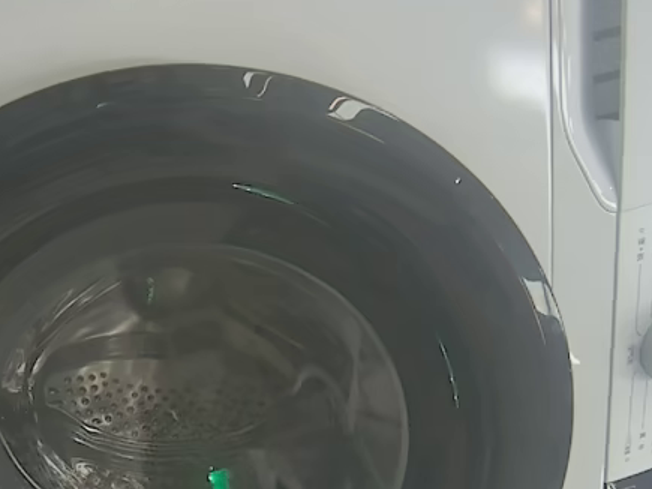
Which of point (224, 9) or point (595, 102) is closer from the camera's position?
point (224, 9)

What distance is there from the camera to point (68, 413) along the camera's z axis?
49.5 cm

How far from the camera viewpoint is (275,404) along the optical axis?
1.691ft

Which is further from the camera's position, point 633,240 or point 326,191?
point 633,240

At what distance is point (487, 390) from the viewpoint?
47.3 centimetres

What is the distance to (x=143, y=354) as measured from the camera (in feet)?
1.63

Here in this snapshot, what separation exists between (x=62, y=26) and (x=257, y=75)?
105 millimetres

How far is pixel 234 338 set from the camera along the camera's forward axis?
0.50 metres

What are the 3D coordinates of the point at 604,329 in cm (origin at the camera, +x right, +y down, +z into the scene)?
(17.0, 5.7, 52.3)

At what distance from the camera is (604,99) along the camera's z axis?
486mm

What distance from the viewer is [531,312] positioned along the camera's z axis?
0.46 m

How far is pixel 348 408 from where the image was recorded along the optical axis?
1.656ft

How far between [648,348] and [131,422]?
34.0 centimetres

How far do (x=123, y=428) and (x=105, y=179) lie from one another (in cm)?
20.1

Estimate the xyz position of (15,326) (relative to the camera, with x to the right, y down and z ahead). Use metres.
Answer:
(-0.192, 0.047, 0.439)

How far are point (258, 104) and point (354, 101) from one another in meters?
0.05

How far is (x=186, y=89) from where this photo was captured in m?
0.39

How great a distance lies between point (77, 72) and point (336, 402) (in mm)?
266

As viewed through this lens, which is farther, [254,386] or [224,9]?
[254,386]

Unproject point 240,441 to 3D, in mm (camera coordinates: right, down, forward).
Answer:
(-56, 139, 517)

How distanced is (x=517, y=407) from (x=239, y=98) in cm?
24.4
